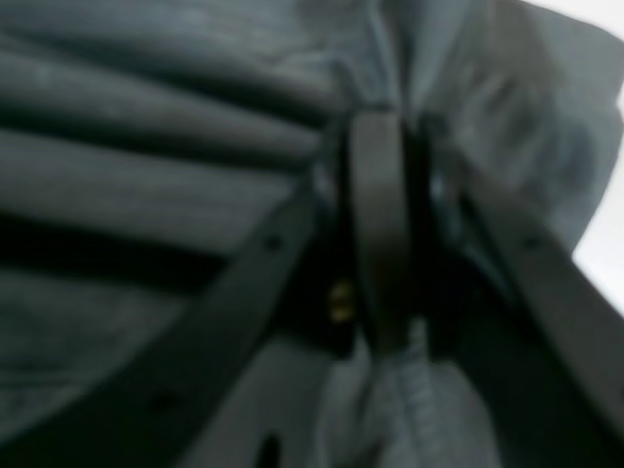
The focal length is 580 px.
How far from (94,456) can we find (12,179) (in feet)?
0.321

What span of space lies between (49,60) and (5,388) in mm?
72

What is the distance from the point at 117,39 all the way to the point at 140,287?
55 millimetres

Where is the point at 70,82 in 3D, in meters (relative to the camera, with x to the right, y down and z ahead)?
(-0.051, -0.033, 0.134)

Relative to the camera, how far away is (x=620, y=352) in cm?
6.0

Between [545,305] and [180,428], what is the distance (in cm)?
4.2

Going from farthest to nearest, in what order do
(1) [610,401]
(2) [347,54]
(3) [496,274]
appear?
(2) [347,54] > (3) [496,274] > (1) [610,401]

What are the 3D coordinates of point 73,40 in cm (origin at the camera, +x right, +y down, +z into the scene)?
(-5.0, -4.2, 13.3)

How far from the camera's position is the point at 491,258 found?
0.080m

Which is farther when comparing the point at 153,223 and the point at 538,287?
the point at 153,223

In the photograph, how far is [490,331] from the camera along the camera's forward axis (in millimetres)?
81

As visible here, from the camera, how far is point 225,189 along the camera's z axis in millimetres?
133

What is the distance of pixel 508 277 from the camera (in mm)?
74

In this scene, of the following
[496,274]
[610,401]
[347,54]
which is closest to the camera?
[610,401]

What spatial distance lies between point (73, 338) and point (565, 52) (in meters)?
0.134

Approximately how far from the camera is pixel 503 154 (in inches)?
5.19

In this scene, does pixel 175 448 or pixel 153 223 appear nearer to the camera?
pixel 175 448

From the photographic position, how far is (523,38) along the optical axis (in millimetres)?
133

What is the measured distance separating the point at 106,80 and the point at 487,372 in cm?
10.1

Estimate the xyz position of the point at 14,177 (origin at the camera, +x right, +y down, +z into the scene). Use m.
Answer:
(-0.062, -0.013, 0.135)

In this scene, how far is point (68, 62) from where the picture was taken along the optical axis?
0.440ft

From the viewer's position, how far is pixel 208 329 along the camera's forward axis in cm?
7.1

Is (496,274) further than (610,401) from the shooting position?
Yes
